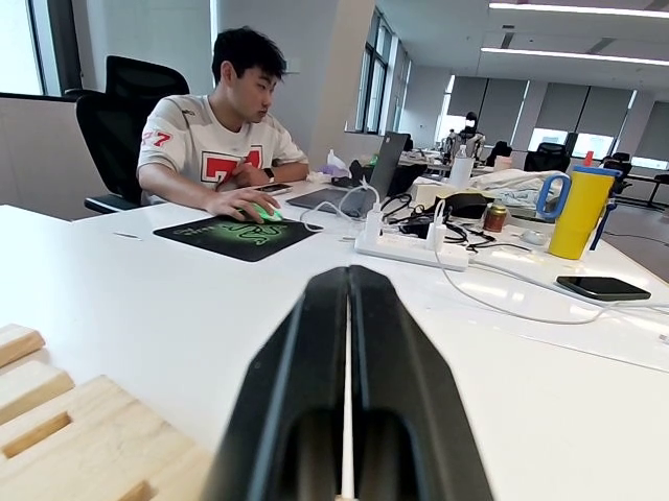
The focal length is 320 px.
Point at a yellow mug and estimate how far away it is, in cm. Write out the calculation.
Position in the image: (574, 214)
Edge pixels: (562, 257), (597, 168)
Size in the image = √((597 − 562)² + (257 − 168)²) = 96 px
Actual size ≈ 20.0 cm
Distance from the camera = focal length × actual size / size in the image = 320 × 20.0 / 96 = 66.7 cm
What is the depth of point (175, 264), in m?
0.492
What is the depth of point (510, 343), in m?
0.384
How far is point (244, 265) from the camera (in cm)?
52.1
